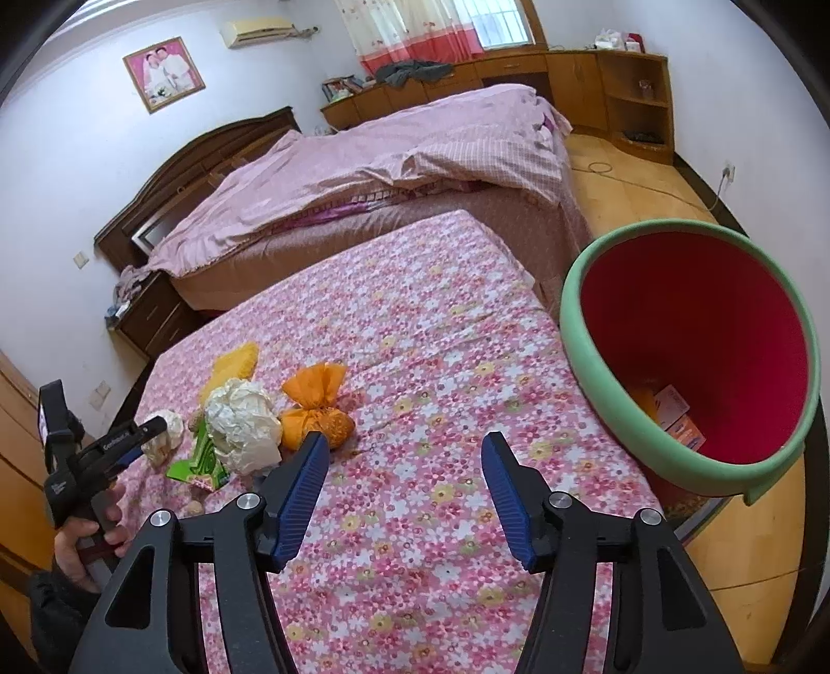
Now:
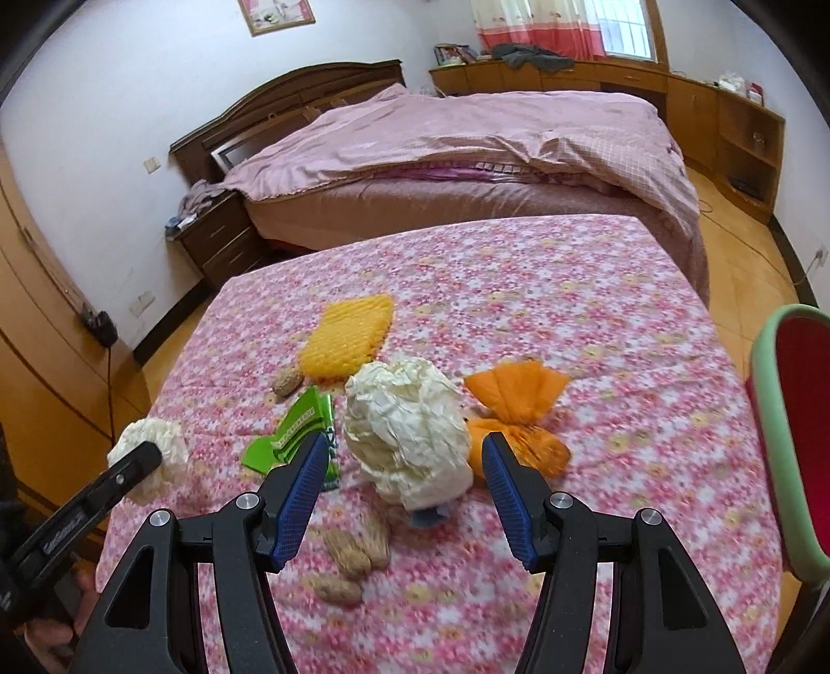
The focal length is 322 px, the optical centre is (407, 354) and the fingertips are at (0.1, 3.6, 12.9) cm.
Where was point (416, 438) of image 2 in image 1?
[232, 425]
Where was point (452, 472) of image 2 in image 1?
[256, 442]
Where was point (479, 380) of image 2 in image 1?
[289, 385]
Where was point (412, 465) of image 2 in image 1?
[234, 442]
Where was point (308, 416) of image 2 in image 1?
[206, 438]
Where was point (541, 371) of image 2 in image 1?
[328, 367]
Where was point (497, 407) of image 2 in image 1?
[299, 400]
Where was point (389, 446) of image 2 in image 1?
[223, 434]
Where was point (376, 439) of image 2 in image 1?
[217, 432]
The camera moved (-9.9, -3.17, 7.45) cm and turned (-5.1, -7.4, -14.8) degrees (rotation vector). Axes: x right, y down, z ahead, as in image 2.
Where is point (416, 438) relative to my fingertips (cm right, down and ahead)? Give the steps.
Same point in image 1: (232, 425)
Lens distortion: too large to triangulate
Estimated depth ≈ 12.4 cm
Right of the camera = (x - centre x) * depth / focal length = (416 - 407) * 12.4 / 322 = 0.3 cm
Down from the camera = (y - centre y) * depth / focal length = (438 - 354) * 12.4 / 322 = 3.2 cm
Offset = (right, down, depth) - fingertips = (0.3, 3.2, 12.4) - (0.1, 3.6, 12.9) = (0.2, -0.4, -0.5) cm
Would closing now pinch that exact spot? yes
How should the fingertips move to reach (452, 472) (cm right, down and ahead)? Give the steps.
Same point in image 1: (256, 442)
Lens distortion: too large to triangulate
Estimated depth ≈ 12.3 cm
Right of the camera ≈ 1.8 cm
Down from the camera ≈ 4.8 cm
Offset = (right, down, depth) - fingertips = (1.8, 4.8, 12.3) - (0.1, 3.6, 12.9) = (1.7, 1.2, -0.6) cm
Would closing now pinch that exact spot? yes
